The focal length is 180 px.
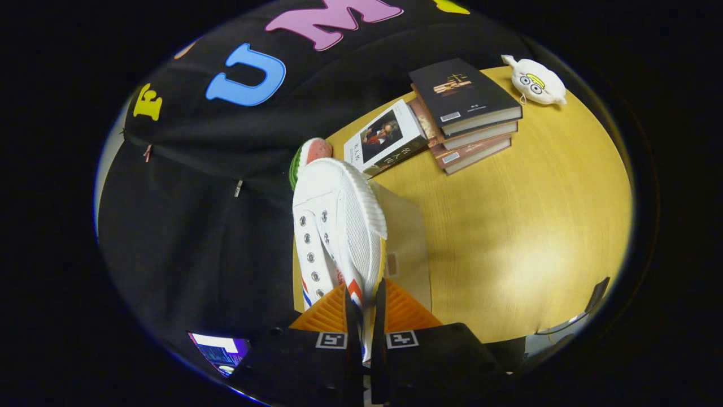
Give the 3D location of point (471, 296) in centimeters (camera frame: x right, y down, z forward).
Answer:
(19.3, 18.3, 27.1)

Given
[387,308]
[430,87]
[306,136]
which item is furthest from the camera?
[306,136]

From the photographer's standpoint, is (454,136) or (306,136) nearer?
(454,136)

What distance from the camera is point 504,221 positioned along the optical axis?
0.272 metres

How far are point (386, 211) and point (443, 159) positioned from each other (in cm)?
19.5

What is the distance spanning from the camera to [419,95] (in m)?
0.369

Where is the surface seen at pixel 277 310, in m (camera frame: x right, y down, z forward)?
(-0.565, 0.713, 0.896)

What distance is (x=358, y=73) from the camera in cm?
50.4

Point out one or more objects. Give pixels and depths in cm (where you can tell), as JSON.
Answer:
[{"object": "watermelon-slice toy", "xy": [308, 155], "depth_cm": 56.4}, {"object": "book", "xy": [386, 138], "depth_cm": 43.0}, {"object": "white lace-up shoe", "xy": [338, 226]}, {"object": "white plush toy", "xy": [538, 82]}, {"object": "wooden table", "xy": [525, 226], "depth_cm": 24.0}, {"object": "screen", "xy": [220, 350]}]

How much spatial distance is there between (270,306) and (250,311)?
14.5cm

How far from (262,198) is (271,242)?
0.331m

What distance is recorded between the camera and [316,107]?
66.7 cm

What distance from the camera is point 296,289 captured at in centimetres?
64.4

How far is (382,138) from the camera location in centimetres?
44.4

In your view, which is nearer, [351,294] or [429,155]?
[351,294]

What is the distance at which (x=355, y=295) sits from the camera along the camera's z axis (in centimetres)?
11.4

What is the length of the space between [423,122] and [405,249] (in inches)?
13.66

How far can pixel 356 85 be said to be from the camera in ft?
1.862
